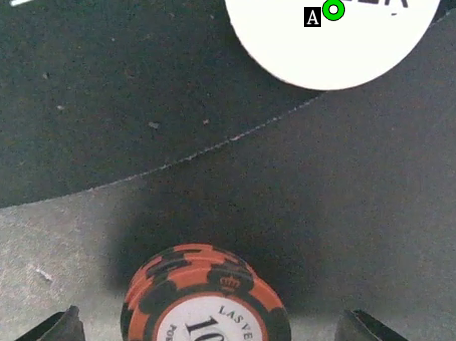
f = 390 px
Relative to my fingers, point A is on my right.
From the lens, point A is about 0.08 m away.
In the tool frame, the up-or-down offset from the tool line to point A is 0.07 m up.
